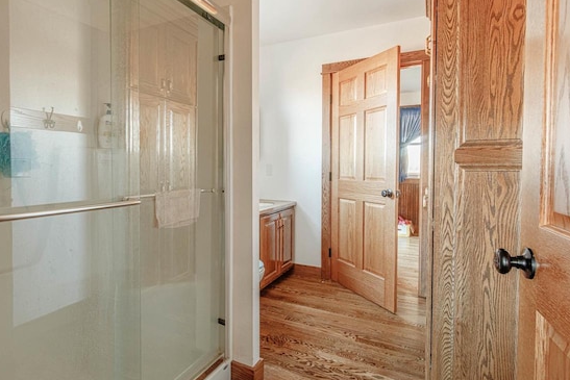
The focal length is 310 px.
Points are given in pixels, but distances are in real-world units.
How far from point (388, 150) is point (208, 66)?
1.65 m

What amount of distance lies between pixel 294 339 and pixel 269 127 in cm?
220

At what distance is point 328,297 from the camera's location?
2.89 metres

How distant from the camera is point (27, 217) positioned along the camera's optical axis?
1.09 metres

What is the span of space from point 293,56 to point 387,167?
1637mm

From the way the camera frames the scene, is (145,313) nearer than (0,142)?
No

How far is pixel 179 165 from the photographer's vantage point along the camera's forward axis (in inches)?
63.2

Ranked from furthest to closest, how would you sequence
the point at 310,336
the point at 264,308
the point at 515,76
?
the point at 264,308
the point at 310,336
the point at 515,76

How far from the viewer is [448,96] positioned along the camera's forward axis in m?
1.28

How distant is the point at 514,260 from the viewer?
2.46ft

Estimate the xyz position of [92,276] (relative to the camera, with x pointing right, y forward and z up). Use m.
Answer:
(-0.81, 1.30, -0.36)

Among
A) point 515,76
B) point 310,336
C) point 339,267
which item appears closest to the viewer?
point 515,76

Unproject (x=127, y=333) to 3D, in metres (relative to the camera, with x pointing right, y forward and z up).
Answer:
(-0.69, 1.37, -0.62)

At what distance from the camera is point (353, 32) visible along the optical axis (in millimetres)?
3110

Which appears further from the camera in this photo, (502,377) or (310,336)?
(310,336)

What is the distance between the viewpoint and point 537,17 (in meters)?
0.69

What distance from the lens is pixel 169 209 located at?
5.08 feet

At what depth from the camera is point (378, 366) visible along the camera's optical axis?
1923 millimetres

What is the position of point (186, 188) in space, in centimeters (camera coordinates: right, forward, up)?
(-52, 163, 1)

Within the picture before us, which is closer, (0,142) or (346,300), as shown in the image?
(0,142)

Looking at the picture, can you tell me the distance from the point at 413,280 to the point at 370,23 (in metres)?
2.60

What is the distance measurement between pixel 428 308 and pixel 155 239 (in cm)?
128

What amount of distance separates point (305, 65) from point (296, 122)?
616mm
